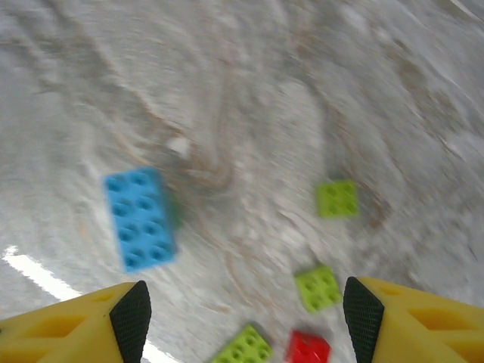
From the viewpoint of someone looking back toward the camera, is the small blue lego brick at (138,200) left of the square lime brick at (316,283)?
no

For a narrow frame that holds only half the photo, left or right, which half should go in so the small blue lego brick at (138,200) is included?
left

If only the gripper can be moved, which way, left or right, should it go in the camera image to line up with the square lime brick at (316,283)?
right

